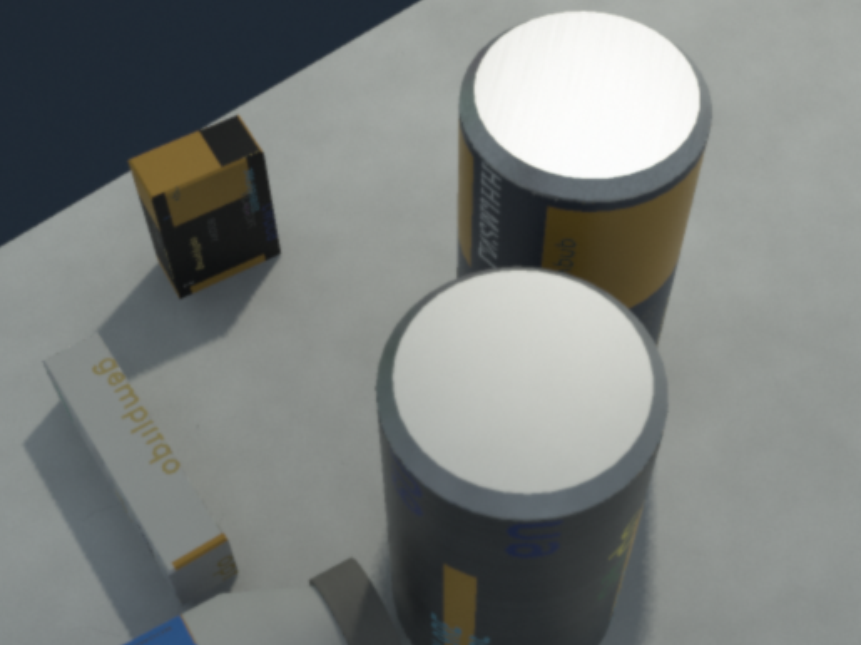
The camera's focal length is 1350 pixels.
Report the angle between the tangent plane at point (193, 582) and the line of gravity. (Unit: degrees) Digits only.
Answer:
0
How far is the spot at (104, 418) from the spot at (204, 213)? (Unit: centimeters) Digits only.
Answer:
7.4
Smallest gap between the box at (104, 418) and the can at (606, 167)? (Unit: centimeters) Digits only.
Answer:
9.4
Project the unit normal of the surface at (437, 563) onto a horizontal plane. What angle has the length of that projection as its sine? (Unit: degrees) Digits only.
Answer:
90
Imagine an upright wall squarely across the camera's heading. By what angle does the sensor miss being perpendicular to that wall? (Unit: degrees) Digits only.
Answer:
33
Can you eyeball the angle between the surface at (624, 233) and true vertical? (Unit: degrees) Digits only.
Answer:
0
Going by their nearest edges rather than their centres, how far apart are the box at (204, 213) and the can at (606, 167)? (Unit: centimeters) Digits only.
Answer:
6.8
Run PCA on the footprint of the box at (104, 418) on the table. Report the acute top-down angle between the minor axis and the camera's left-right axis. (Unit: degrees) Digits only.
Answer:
33
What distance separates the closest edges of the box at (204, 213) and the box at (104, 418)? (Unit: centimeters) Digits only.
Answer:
3.4
